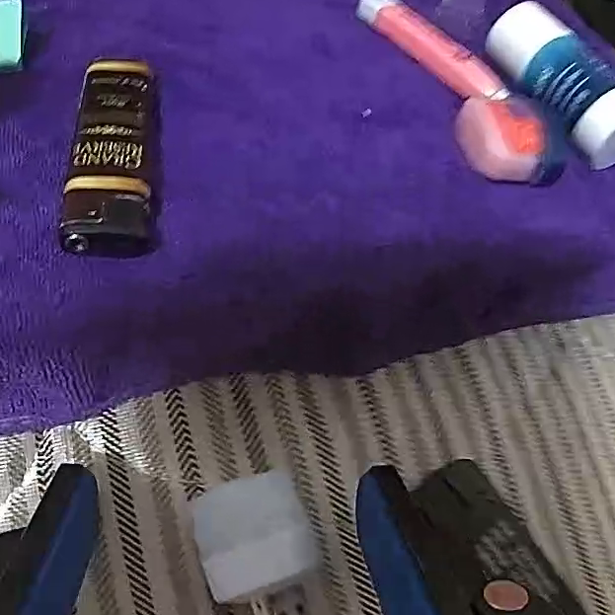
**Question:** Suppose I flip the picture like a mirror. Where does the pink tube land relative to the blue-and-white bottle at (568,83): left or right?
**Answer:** Right.

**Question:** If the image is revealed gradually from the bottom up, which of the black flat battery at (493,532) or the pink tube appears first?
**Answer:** The black flat battery.

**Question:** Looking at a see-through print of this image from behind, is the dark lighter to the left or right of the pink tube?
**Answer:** Right.

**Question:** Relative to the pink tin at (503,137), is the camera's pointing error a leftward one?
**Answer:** Yes.

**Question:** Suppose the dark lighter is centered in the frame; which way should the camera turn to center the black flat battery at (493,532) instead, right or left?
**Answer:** Right.

